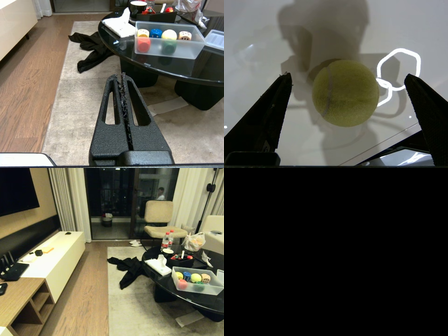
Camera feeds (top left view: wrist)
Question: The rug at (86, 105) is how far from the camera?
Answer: approx. 94.8 cm

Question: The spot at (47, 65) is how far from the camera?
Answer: approx. 125.6 cm

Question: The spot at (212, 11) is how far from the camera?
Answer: approx. 108.3 cm

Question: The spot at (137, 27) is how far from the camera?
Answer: approx. 69.8 cm

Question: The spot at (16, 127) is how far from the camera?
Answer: approx. 82.0 cm

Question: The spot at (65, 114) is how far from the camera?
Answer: approx. 89.1 cm

